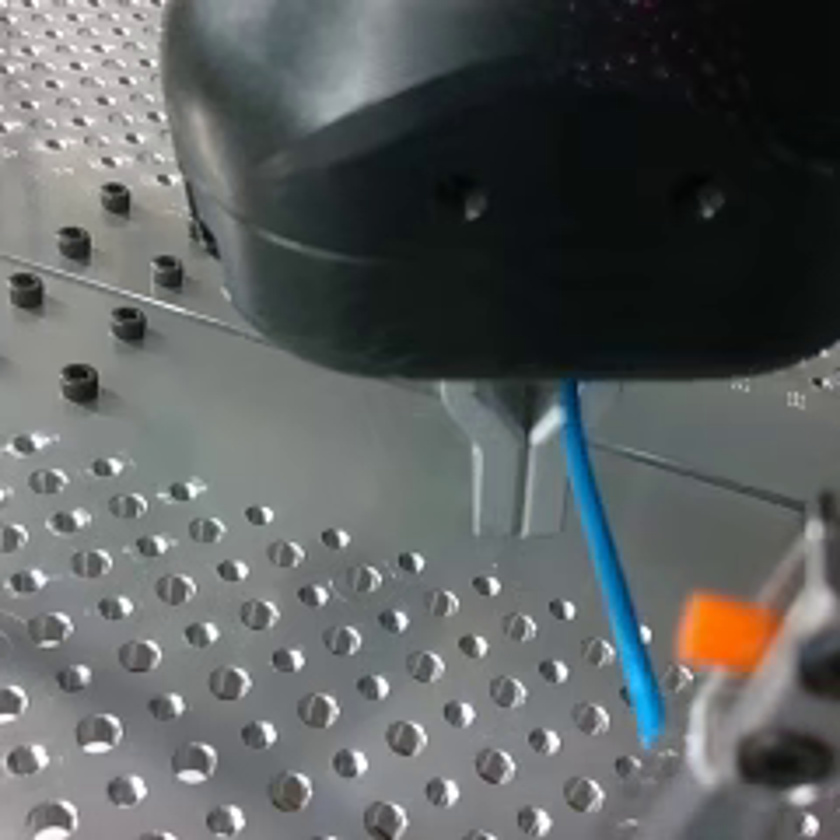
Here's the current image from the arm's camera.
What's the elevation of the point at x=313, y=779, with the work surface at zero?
It's 0.0 centimetres up.
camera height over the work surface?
The camera is at 19.9 centimetres.
